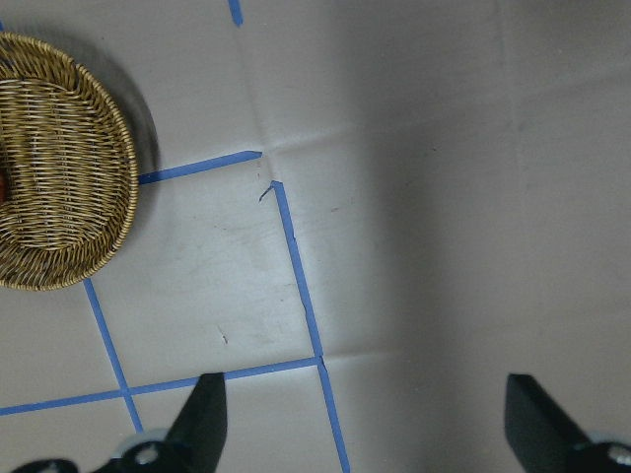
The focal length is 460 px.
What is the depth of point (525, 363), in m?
0.49
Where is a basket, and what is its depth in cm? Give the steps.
Position in the image: (69, 168)
Endpoints: (69, 57), (69, 285)
Span in the image = 285 - 57 = 228 px
True span ~ 22.2 cm
Distance = focal length * true span / span in the image = 460 * 22.2 / 228 = 44.8 cm
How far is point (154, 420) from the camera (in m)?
0.55
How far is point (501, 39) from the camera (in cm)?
42.1
